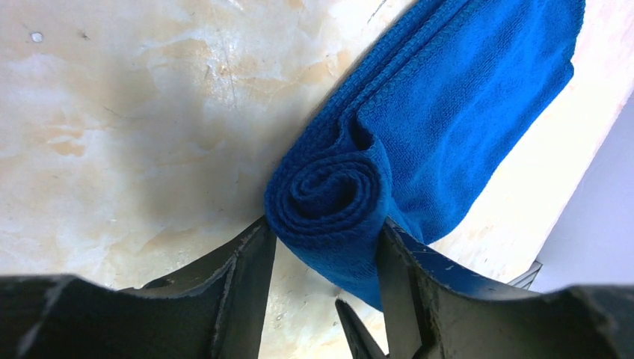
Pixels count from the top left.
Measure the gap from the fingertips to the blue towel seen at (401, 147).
2.3 inches
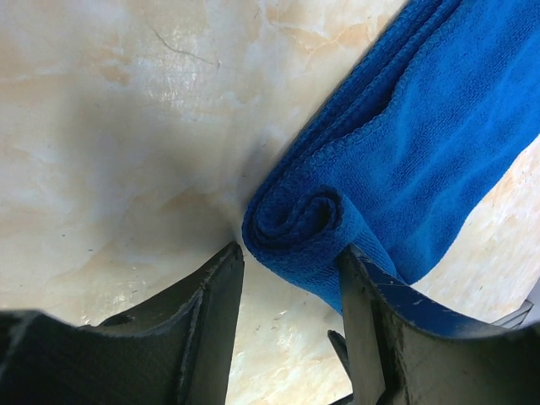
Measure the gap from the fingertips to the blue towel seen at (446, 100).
4.2 inches
